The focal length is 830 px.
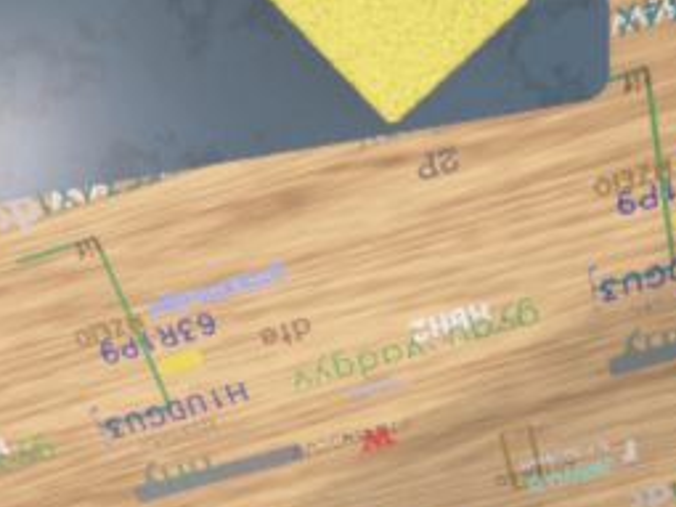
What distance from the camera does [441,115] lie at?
37.4 cm

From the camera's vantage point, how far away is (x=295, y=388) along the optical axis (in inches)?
16.82

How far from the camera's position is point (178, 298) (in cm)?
40.2

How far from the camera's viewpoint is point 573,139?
38.3 centimetres

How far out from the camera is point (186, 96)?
36.2cm
